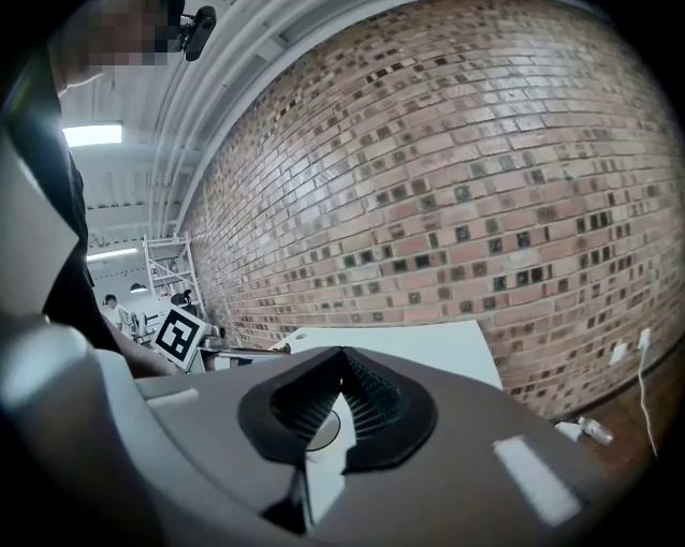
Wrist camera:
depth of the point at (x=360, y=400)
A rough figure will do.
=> About 0.08 metres.
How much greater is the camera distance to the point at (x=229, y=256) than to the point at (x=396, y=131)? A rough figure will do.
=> About 0.71 metres.
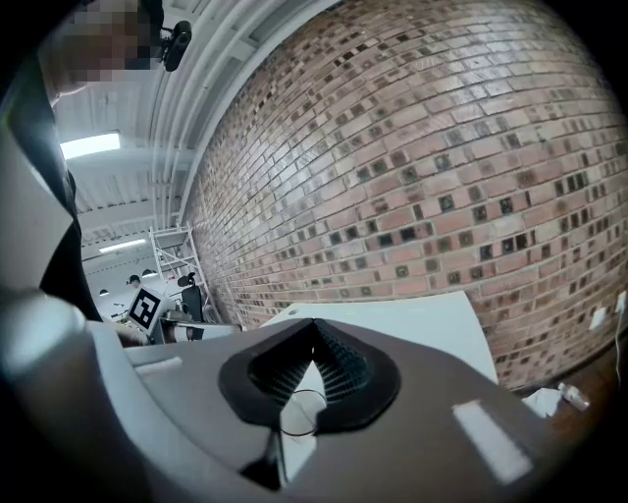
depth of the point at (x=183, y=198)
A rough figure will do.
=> About 2.07 metres.
